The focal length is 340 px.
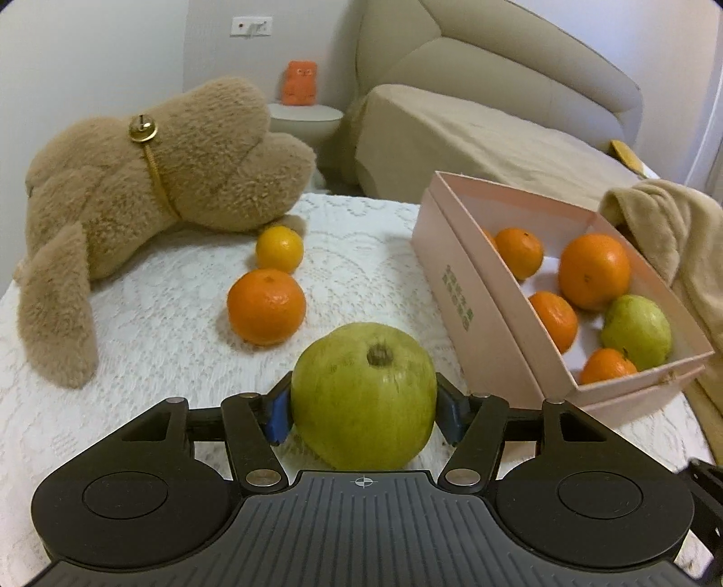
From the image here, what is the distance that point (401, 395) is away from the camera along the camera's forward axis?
0.346ft

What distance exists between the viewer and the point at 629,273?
0.219 meters

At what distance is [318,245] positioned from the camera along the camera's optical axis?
0.838ft

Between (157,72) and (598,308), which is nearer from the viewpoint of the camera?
(598,308)

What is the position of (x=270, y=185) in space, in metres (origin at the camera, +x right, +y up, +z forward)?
(-0.061, 0.075, 0.212)

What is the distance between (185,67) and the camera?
1046 mm

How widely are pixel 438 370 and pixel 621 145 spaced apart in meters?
2.157

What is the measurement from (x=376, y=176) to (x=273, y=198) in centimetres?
91.0

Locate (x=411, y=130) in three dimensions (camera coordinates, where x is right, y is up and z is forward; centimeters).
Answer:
(13.1, 43.8, 80.3)

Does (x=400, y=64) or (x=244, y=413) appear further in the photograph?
(x=400, y=64)

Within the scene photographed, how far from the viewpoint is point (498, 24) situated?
98.6 cm

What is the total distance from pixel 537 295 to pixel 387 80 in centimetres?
122.5

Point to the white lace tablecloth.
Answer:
(158,316)

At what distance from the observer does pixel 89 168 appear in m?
0.133

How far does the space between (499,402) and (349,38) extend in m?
1.524

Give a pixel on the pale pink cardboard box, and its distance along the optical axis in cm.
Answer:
[475, 307], 17.8 cm

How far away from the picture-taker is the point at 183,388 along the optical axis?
14.9cm

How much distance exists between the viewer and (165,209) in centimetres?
18.9

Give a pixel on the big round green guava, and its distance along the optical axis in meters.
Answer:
(364, 398), 0.103 meters

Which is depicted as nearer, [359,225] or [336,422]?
[336,422]
